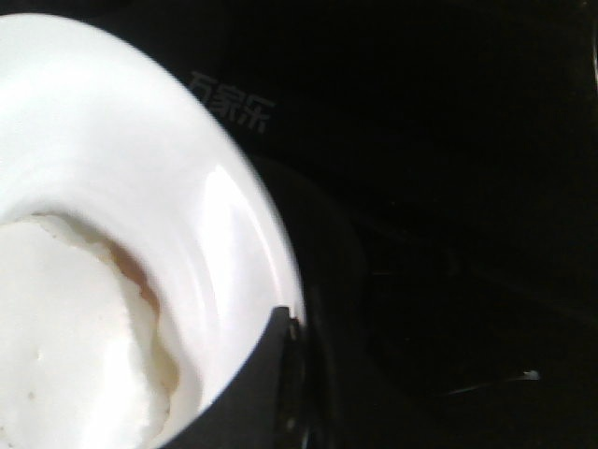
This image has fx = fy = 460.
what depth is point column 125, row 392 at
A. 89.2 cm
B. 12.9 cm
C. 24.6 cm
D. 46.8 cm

B.

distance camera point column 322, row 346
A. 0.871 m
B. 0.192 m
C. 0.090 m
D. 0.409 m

C.

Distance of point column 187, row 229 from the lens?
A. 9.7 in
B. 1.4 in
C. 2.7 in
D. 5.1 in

D.

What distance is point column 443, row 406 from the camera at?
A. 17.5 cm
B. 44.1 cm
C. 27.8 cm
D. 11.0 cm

A.

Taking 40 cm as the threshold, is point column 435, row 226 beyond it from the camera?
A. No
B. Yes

A.

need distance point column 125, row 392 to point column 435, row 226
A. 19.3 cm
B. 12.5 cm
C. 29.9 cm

B.

